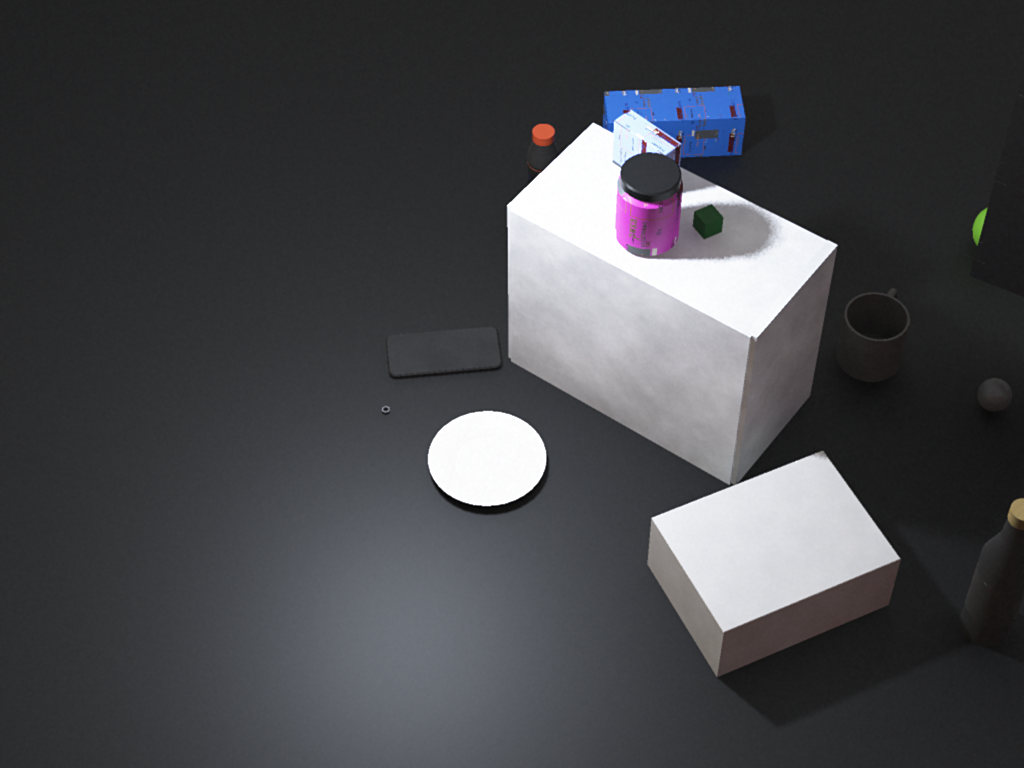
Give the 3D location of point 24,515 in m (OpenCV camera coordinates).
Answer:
(-0.597, 0.161, 2.392)

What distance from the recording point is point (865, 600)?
7.444 ft

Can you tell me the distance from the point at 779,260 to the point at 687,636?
45.1cm

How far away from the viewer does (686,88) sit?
2.767 metres

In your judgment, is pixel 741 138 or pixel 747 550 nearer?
pixel 747 550

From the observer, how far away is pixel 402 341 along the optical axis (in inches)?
100.66

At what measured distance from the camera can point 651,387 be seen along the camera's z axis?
2.385m

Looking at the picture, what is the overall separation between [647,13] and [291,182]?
0.632m

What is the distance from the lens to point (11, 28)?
2.966m

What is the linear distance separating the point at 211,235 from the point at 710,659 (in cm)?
94.0

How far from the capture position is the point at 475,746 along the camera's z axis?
86.19 inches

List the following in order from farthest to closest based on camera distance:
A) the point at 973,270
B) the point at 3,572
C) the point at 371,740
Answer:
the point at 973,270 > the point at 3,572 > the point at 371,740

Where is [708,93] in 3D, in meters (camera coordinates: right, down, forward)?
(0.278, -0.410, 2.761)

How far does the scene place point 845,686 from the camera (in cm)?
223.6

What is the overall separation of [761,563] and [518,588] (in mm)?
295

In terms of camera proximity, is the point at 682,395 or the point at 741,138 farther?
the point at 741,138

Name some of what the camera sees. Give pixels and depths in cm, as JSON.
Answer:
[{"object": "block", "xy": [708, 221], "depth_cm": 228.0}, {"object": "box", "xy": [771, 562], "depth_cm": 222.8}]

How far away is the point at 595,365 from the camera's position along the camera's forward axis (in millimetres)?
2430
